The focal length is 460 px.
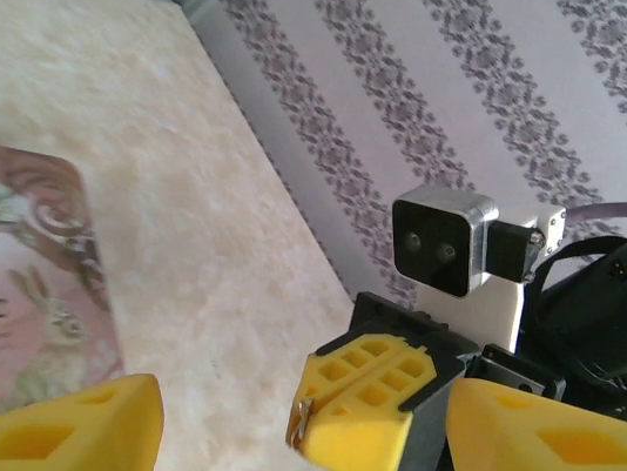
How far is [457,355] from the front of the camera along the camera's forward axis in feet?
0.635

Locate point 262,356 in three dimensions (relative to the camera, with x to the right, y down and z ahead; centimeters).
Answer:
(-5.7, 13.4, 51.3)

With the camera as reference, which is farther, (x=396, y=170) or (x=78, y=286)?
(x=396, y=170)

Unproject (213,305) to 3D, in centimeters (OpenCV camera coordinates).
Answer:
(-10.6, 7.4, 48.7)

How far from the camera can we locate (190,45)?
0.698m

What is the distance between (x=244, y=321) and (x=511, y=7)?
532mm

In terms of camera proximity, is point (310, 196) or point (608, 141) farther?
point (310, 196)

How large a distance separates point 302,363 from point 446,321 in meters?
0.361

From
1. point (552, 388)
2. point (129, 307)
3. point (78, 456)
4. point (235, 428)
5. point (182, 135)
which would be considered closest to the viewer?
point (78, 456)

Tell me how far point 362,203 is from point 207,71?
1.053 feet

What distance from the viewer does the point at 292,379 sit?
1.759 feet

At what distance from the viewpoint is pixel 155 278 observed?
440mm

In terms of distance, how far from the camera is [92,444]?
65mm

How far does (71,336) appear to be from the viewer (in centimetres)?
26.0

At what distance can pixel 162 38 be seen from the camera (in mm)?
644

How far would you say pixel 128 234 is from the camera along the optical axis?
43.9 cm

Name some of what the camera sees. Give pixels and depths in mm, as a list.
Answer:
- key (301, 426): 164 mm

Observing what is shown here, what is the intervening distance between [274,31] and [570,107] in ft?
1.494
